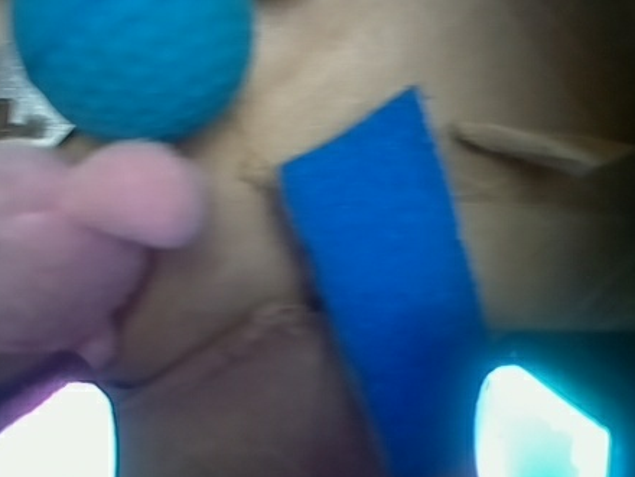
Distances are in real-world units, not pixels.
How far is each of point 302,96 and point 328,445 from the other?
8.2 cm

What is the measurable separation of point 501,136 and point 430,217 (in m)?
0.028

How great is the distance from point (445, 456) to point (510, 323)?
3.5 cm

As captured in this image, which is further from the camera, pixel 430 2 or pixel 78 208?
pixel 430 2

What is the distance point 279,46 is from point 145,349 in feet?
0.243

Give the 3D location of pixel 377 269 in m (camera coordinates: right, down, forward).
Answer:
(0.012, 0.006, 0.095)

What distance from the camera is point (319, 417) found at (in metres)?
0.114

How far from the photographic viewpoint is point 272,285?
10.9cm

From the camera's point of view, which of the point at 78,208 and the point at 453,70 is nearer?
the point at 78,208

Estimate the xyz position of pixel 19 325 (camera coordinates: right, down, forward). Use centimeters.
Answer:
(-5.0, 1.5, 7.6)

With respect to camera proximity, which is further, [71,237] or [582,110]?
[582,110]

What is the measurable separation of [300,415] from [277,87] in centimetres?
7.5

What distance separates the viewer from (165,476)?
0.109m

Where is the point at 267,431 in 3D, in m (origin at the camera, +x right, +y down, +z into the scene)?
(-0.011, 0.045, 0.112)

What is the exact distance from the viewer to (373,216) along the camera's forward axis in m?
0.094

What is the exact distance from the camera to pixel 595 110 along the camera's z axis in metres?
0.113

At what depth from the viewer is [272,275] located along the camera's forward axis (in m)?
0.109

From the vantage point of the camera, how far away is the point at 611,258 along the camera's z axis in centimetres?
11.9

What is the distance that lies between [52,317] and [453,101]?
0.309 ft

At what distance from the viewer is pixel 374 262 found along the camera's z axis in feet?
0.312

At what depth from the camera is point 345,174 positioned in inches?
3.61
